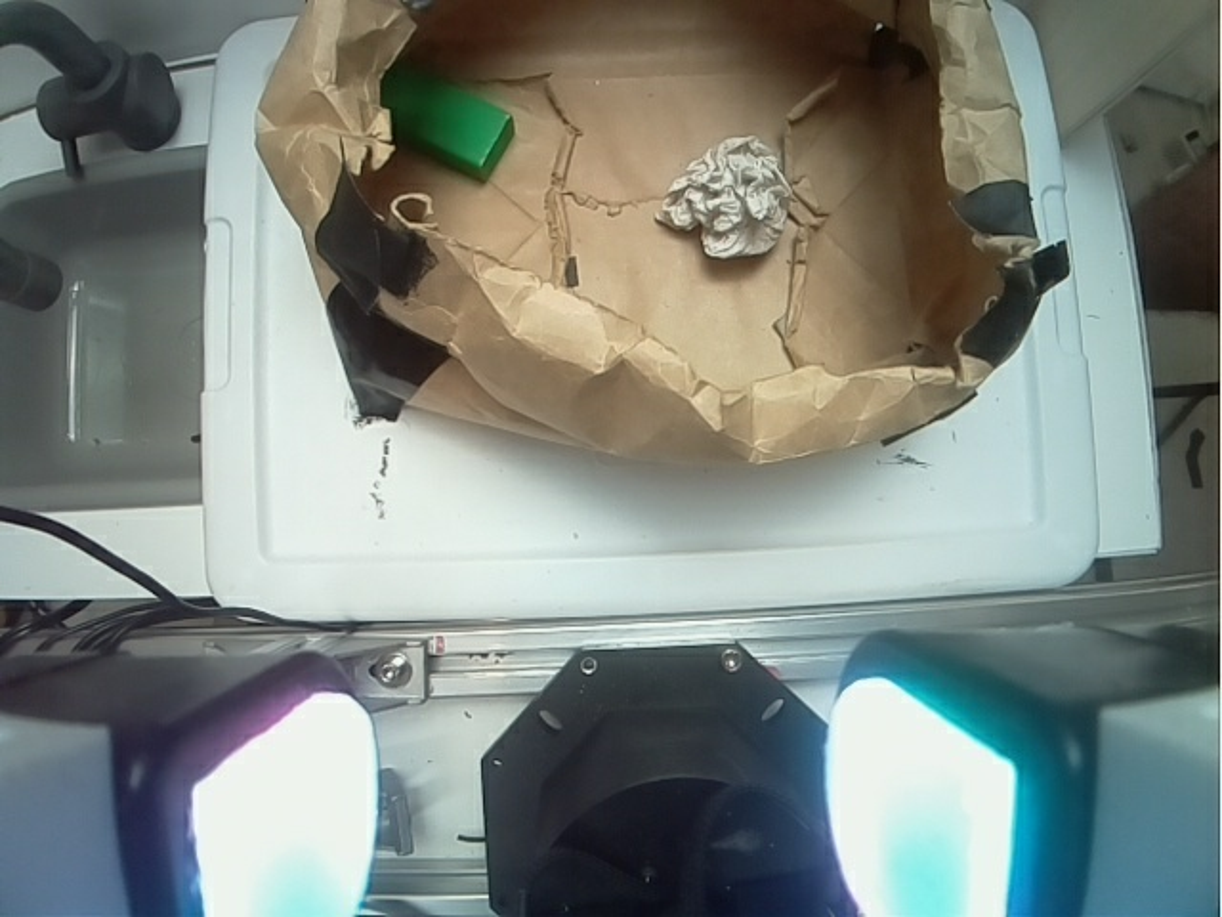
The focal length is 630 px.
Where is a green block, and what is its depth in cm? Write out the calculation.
Pixel: (449, 119)
Endpoints: (427, 156), (459, 83)
Apparent span = sqrt((459 - 427)^2 + (156 - 83)^2) = 80 px
Actual span ≈ 3.4 cm
Depth = focal length * actual span / apparent span = 630 * 3.4 / 80 = 26.8 cm
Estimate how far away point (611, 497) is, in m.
0.27
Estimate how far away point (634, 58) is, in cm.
27.1
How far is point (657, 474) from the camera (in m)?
0.27
